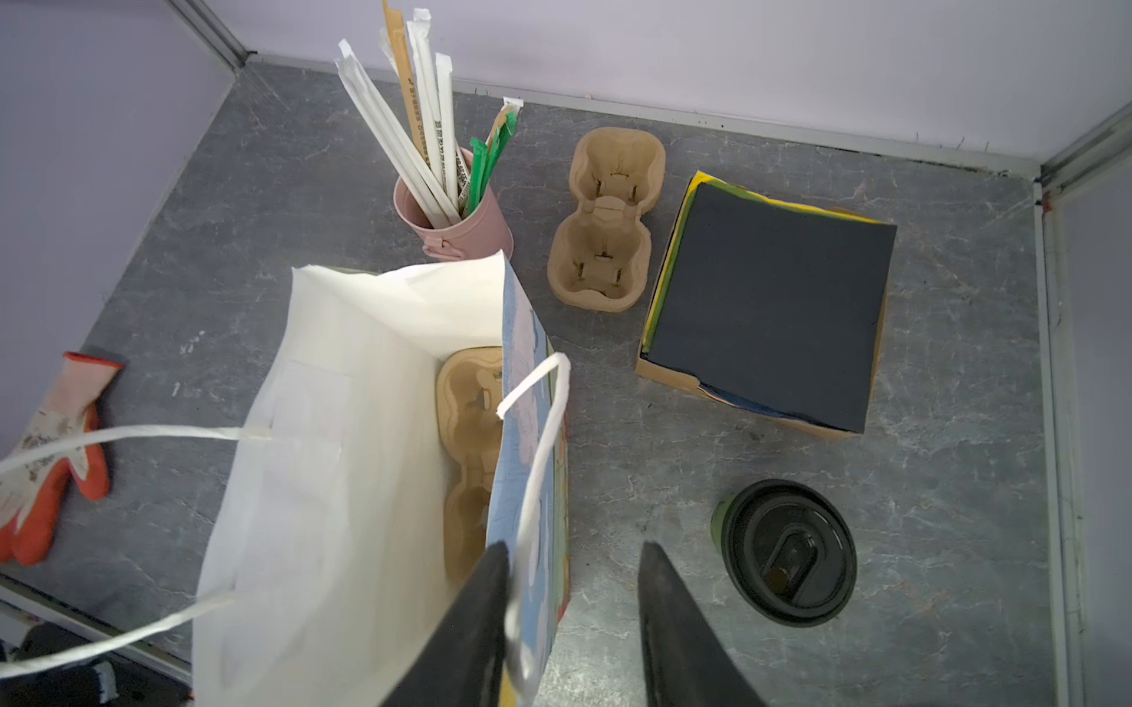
If the brown pulp cup carrier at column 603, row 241 were spun around to face directly away from the black lid, which side of the picture would it be facing, left or right?
1. right
2. left
2.

If a person has spotted the brown pulp cup carrier, is looking rightward in the picture the right advice for finding the black lid?
1. no
2. yes
2.

Counting pixel rows from the top of the image, which of the brown pulp cup carrier or the black lid has the higher row index?
1. the brown pulp cup carrier
2. the black lid
2.

